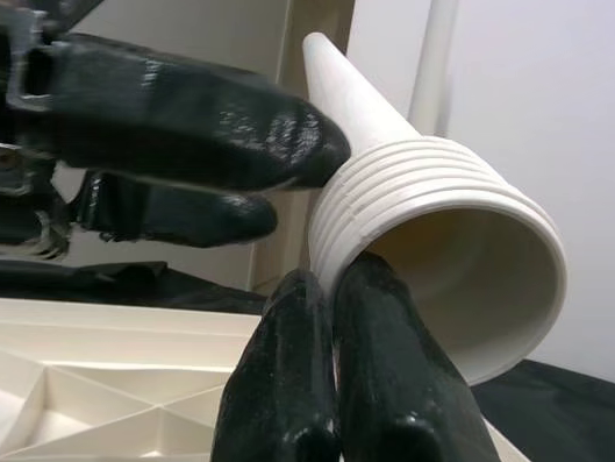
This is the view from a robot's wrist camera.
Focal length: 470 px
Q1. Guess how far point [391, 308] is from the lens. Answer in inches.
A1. 3 inches

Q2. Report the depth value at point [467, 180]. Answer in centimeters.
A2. 8 centimeters

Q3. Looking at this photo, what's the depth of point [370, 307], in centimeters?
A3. 7 centimeters

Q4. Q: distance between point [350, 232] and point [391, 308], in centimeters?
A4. 2 centimeters

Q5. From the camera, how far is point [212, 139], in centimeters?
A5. 8 centimeters

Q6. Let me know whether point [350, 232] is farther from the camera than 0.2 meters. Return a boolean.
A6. False

